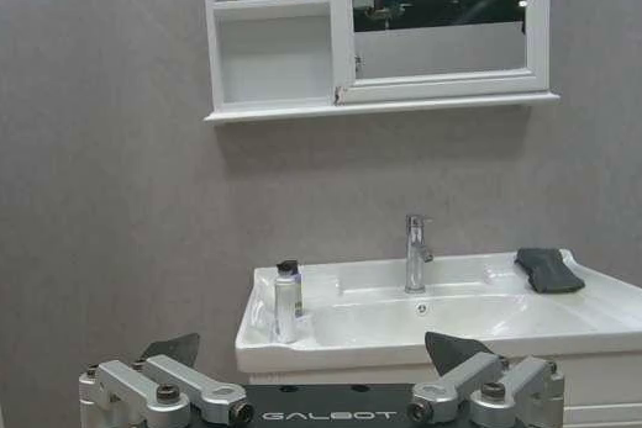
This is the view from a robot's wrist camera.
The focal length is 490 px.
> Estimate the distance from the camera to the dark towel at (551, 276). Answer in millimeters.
About 1121 millimetres.
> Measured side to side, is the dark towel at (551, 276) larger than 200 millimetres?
No.
